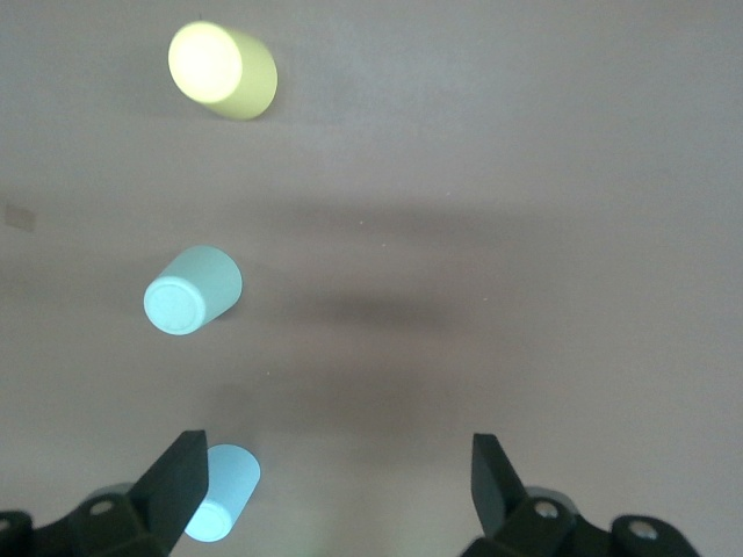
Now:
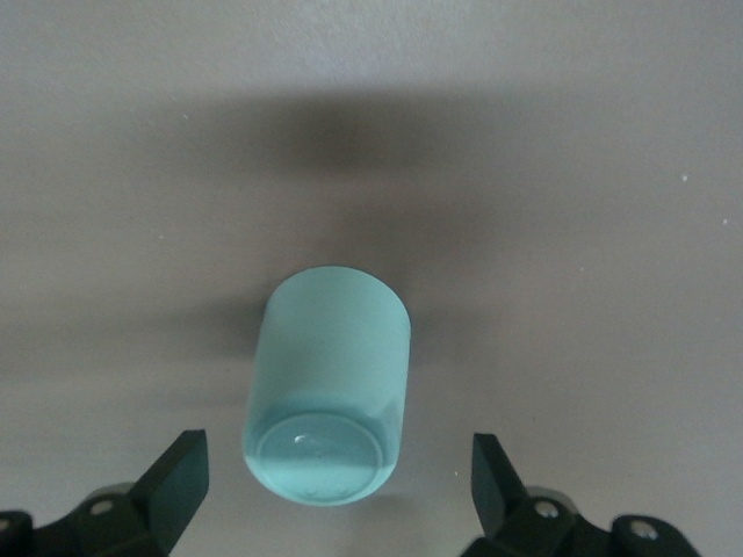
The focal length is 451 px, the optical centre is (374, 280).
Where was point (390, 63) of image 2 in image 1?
[233, 160]
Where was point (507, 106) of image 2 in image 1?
[281, 182]
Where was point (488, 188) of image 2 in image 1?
[275, 216]
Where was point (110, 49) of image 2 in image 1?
[122, 142]
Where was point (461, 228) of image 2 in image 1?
[264, 233]
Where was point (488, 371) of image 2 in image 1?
[281, 309]
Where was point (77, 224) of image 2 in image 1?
[93, 211]
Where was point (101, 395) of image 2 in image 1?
[86, 300]
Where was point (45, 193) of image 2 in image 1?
[82, 196]
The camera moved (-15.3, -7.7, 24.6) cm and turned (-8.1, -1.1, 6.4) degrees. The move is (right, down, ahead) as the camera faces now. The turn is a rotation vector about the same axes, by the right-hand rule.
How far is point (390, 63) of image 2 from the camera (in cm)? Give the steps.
In image 1: (233, 160)
Lens distortion: small
With the camera's turn undone = (233, 160) rotated by (8.1, 1.1, -6.4) degrees = (219, 107)
Shift in x = 219 − 390 = -171 px
Pixels from centre = 219 − 374 = -155 px
Depth = (focal length × move right − pixels from centre × move ahead) ÷ shift = (451 × (-15.3) − (-155) × 24.6) ÷ (-171) = (-6900.3 − (-3813)) ÷ (-171) = -3087.3 ÷ (-171) = 18.1 cm
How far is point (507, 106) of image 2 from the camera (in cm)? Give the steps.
In image 1: (281, 182)
Lens distortion: small
With the camera's turn undone = (281, 182) rotated by (8.1, 1.1, -6.4) degrees = (272, 124)
Shift in x = 272 − 507 = -235 px
Pixels from centre = 272 − 374 = -102 px
Depth = (focal length × move right − pixels from centre × move ahead) ÷ shift = (451 × (-15.3) − (-102) × 24.6) ÷ (-235) = (-6900.3 − (-2509.2)) ÷ (-235) = -4391.1 ÷ (-235) = 18.7 cm
